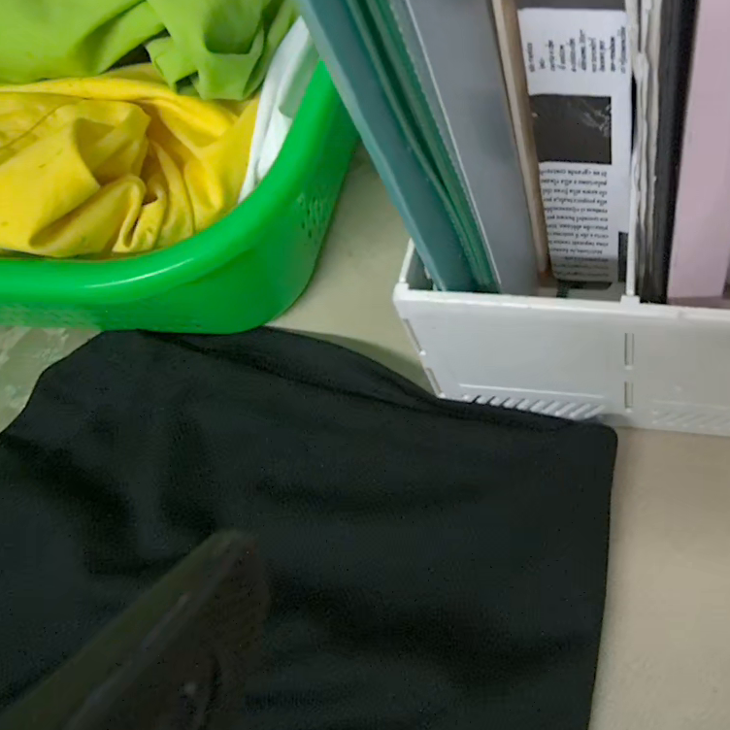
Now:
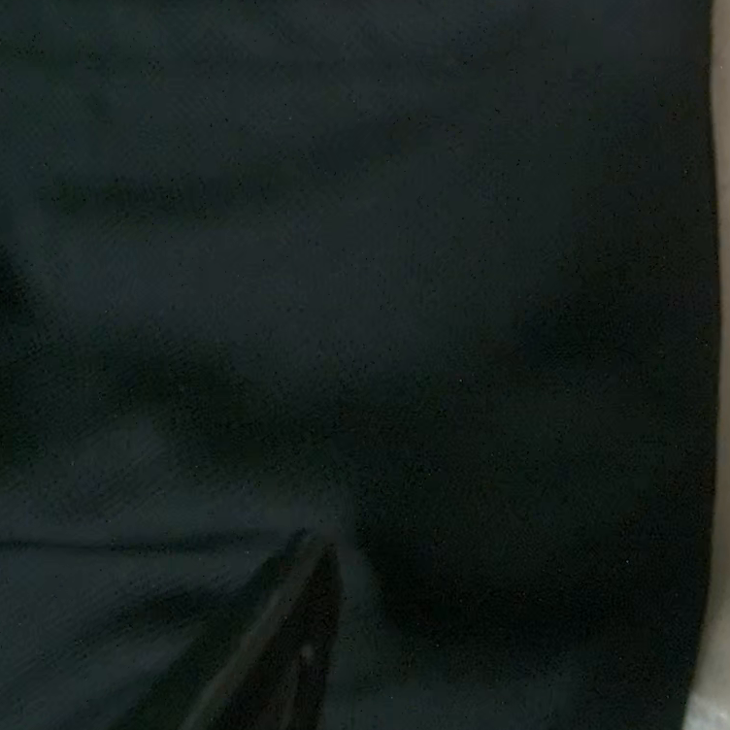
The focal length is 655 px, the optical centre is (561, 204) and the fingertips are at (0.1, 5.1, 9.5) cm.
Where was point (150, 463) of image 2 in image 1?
[305, 645]
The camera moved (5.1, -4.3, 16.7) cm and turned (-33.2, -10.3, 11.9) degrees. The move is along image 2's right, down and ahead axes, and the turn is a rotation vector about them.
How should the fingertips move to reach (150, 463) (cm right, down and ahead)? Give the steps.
In image 1: (305, 645)
Lens distortion: small
With the camera's turn undone = (305, 645) rotated by (33.2, 10.3, -11.9) degrees = (508, 229)
Disparity in x = 508 - 150 = 358 px
Pixels from centre = 508 - 561 = -53 px
Depth = (focal length * move right - pixels from centre * move ahead) / disparity = (655 * 5.1 - (-53) * 16.7) / 358 = (3340.5 - (-885.1)) / 358 = 4225.6 / 358 = 11.8 cm
Right of the camera ≈ -7.4 cm
Down from the camera ≈ 4.4 cm
From the fingertips = (right, down, depth) - fingertips = (-7.4, 4.4, 11.8) - (0.1, 5.1, 9.5) = (-7.5, -0.7, 2.3) cm
Between the fingers? no
